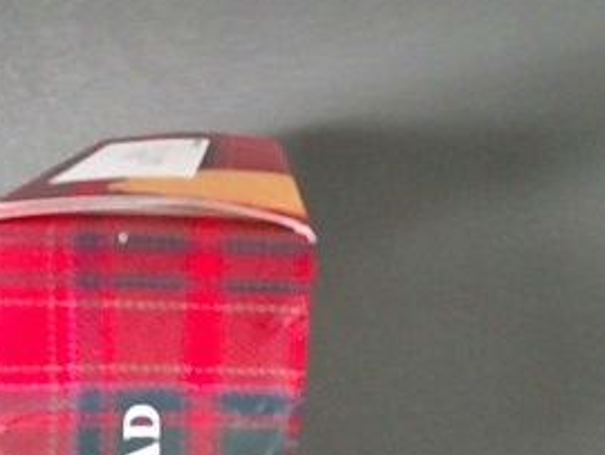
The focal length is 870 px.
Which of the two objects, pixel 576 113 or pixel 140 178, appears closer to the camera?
pixel 140 178

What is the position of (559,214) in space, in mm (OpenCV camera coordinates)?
(76, -4, 270)

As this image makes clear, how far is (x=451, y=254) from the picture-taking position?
0.271 meters

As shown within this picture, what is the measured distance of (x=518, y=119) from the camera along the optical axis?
26.7cm

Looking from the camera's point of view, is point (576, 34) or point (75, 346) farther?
point (576, 34)

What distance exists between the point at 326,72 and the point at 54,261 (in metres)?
0.183

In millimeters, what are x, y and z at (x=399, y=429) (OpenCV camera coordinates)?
(30, 64, 278)

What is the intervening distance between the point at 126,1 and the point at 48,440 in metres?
0.196

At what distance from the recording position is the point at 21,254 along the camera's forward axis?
9.0 cm

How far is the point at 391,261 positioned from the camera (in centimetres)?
27.1

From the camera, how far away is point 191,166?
121 mm

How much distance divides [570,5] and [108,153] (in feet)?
0.573

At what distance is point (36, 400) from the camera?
0.089 m

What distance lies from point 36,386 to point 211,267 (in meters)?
0.023

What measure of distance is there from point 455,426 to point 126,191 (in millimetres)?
204

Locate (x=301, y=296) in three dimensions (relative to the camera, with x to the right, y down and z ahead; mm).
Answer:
(0, 8, 96)

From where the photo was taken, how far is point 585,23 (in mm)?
263

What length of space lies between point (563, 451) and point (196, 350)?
0.217 meters

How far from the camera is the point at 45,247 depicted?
0.090 metres

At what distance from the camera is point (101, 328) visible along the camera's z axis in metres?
0.090
